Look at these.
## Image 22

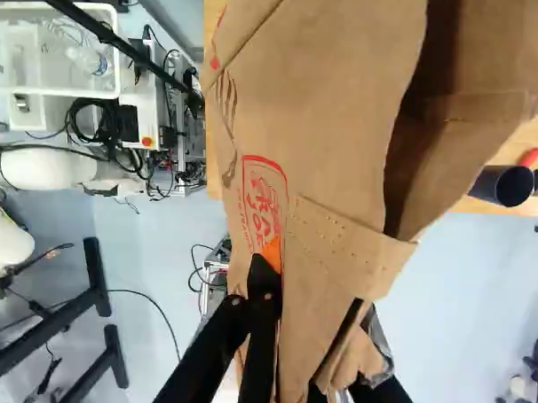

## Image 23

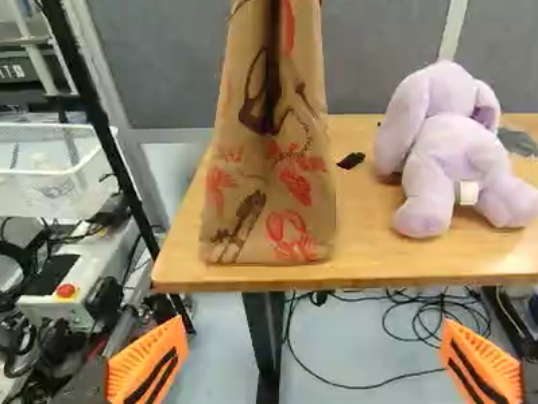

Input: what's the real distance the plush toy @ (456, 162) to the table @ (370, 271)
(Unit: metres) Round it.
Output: About 0.2 metres.
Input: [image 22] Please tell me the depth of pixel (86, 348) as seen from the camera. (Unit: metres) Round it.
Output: It's about 1.6 metres away.
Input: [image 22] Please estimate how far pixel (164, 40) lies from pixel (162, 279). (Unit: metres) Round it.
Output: Approximately 1.5 metres.
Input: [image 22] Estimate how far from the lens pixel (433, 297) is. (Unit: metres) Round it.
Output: Roughly 1.4 metres.
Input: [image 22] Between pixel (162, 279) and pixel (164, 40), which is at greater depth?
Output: pixel (162, 279)
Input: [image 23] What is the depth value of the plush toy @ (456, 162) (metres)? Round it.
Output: I'd say 0.4 metres.
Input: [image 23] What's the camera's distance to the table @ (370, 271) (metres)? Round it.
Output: 0.4 metres.
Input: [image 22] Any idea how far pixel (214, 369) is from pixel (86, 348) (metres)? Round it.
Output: Estimated: 2.3 metres.
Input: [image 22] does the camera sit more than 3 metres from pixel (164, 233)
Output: no
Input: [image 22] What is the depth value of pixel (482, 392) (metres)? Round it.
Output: Somewhere near 1.5 metres.
